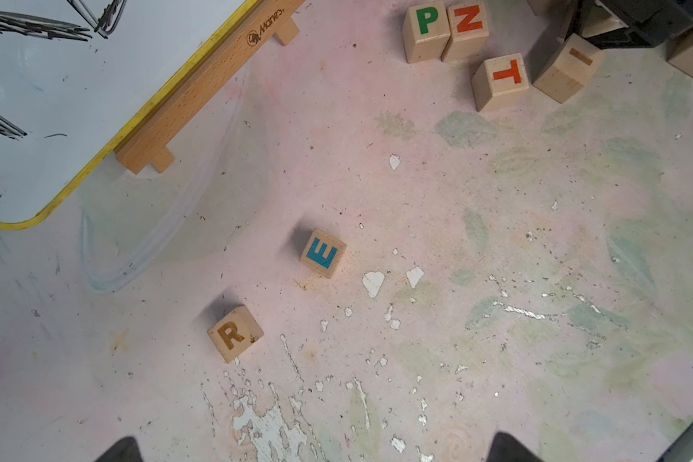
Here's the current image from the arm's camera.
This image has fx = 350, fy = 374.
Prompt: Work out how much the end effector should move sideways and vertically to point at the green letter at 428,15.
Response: Right: 4 inches and up: 4 inches.

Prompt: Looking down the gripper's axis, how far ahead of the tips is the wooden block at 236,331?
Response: 6 inches.

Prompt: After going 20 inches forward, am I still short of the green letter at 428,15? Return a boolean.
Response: False

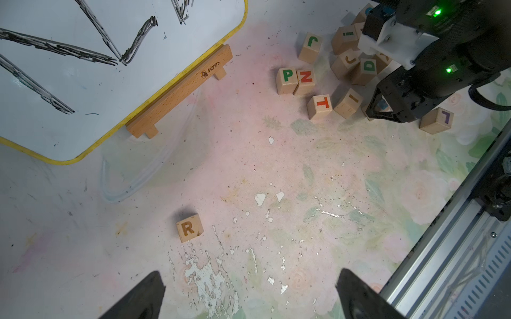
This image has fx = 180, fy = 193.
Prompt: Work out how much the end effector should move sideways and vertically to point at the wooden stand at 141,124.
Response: Left: 6 inches and up: 1 inch.

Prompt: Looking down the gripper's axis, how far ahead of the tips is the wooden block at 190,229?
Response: 5 inches.

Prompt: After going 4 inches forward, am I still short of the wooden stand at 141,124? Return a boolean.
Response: True

